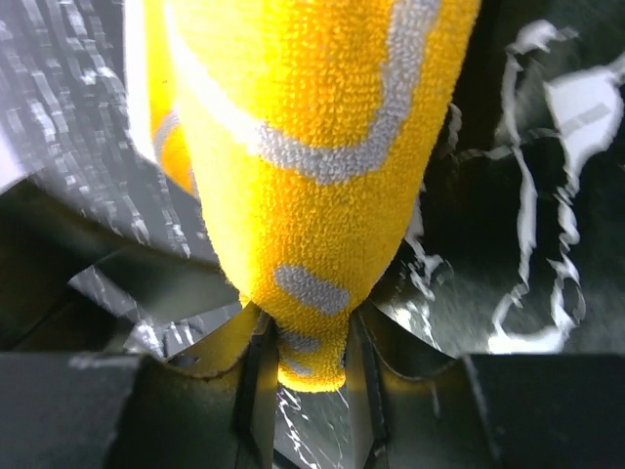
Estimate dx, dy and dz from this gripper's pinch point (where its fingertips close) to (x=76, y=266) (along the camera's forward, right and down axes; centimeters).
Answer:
(3.8, -11.6, -0.6)

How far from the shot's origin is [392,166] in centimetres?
8.0

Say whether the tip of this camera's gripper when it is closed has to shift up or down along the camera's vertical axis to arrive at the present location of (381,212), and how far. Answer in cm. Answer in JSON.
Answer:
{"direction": "up", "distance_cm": 2.5}

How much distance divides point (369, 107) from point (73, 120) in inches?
12.88

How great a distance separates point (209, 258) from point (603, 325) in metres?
0.211

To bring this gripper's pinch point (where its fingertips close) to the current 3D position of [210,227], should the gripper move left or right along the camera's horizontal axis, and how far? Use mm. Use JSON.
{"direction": "left", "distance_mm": 26}

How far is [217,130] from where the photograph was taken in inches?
3.02

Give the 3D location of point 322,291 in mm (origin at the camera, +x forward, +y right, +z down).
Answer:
(99, 2, 14)

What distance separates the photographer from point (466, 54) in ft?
0.315

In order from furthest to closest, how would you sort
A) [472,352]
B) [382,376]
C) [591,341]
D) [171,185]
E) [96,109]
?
1. [96,109]
2. [171,185]
3. [472,352]
4. [591,341]
5. [382,376]

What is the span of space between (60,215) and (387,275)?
151mm

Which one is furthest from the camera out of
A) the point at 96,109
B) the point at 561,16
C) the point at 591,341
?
the point at 96,109

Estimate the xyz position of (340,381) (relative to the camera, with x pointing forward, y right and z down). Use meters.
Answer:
(0.136, 0.009, 0.051)

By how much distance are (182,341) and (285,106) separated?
0.360 meters

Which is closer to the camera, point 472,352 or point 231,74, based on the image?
point 231,74

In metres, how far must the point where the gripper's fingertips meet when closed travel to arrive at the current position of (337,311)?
0.044

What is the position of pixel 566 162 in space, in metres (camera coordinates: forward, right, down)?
(0.092, 0.061, -0.018)

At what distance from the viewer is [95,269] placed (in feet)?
0.637

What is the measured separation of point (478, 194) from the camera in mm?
110

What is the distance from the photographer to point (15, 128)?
462 mm

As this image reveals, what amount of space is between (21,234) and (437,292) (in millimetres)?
180

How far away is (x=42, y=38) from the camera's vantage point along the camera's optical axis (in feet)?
0.920

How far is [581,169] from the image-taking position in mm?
91

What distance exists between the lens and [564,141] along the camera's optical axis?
9.0 centimetres

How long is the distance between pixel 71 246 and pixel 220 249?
12.2cm

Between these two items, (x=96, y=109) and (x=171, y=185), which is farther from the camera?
(x=96, y=109)

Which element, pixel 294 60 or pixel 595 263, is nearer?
pixel 294 60
